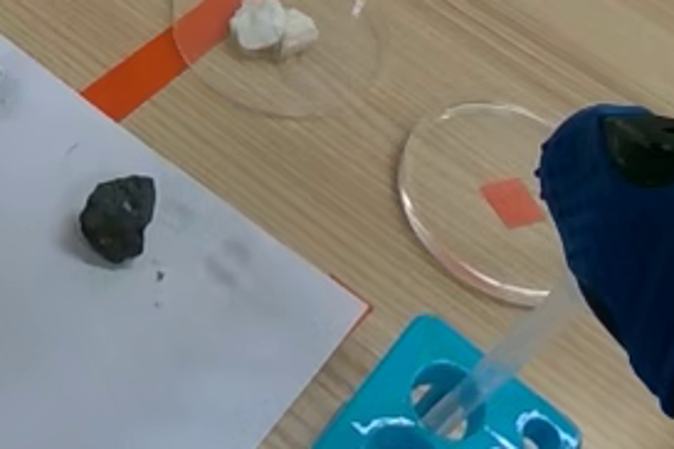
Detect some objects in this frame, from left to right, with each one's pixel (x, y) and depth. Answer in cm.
1. black rock: [114, 218]; 31.5 cm
2. white chunk: [299, 30]; 39.8 cm
3. clear petri dish: [467, 183]; 37.5 cm

